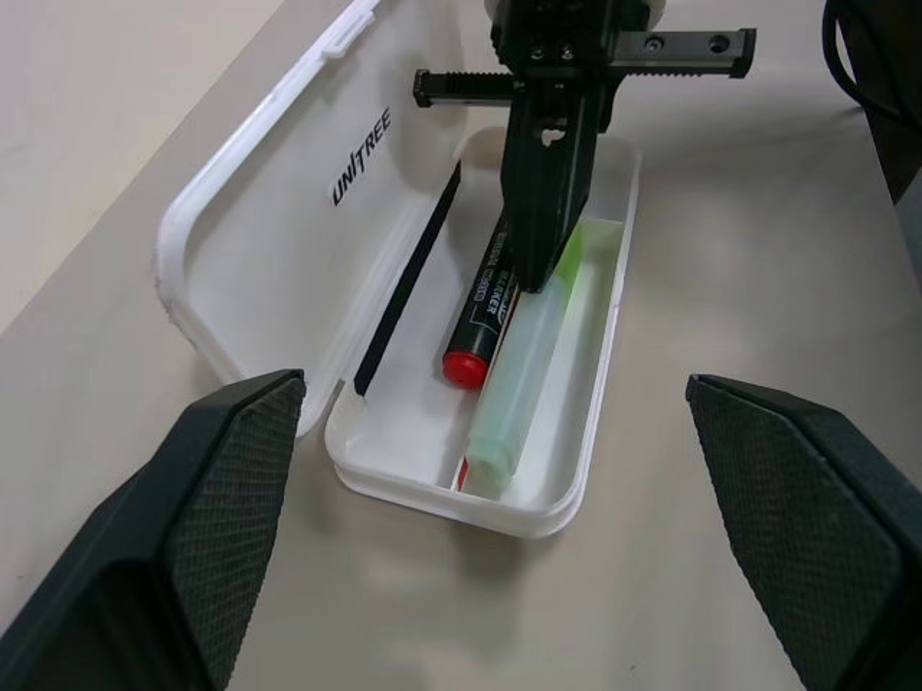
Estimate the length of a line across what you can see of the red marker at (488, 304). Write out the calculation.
Actual size ≈ 1.7 cm
Edges: (468, 296), (511, 314)
Size in the image = √((511 − 468)² + (314 − 296)²) = 47 px
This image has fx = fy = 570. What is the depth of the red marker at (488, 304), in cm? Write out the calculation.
Distance from the camera = focal length × actual size ÷ size in the image = 570 × 1.7 ÷ 47 = 20.6 cm
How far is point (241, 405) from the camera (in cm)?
7.9
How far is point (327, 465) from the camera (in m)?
0.20
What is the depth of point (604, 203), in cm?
25.4
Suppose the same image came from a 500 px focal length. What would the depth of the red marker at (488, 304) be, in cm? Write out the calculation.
Distance from the camera = focal length × actual size ÷ size in the image = 500 × 1.7 ÷ 47 = 18.1 cm
